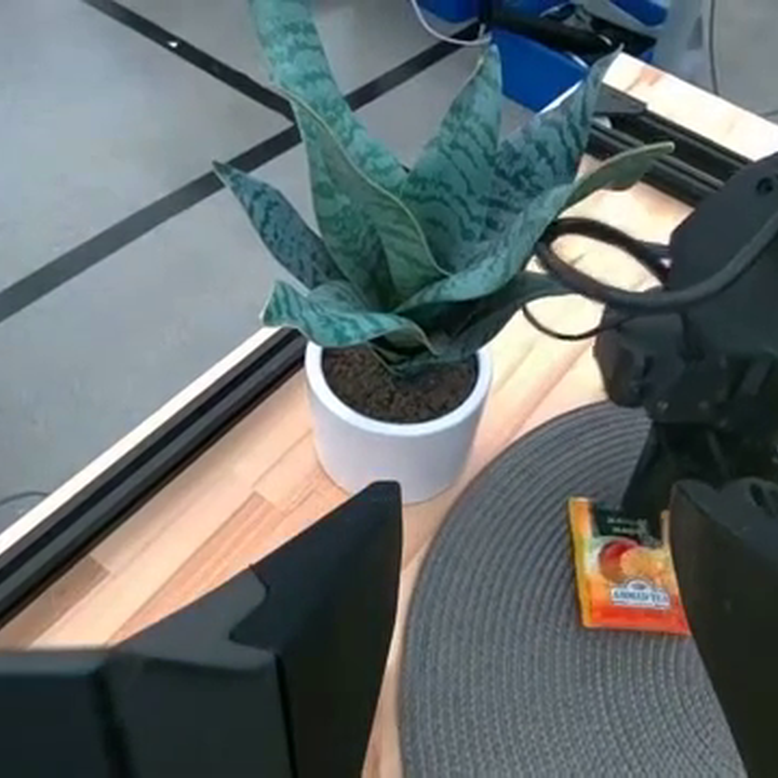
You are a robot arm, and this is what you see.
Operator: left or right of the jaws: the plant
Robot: It's left for the plant.
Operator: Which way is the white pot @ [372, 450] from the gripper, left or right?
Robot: Should be left.
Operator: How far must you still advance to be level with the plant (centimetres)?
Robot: Estimated 18.7 cm.
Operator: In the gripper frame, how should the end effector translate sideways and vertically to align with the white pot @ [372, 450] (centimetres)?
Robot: It's 6.2 cm left and 8.9 cm down in the gripper's frame.
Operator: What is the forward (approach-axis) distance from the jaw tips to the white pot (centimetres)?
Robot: The white pot: 22.1 cm.
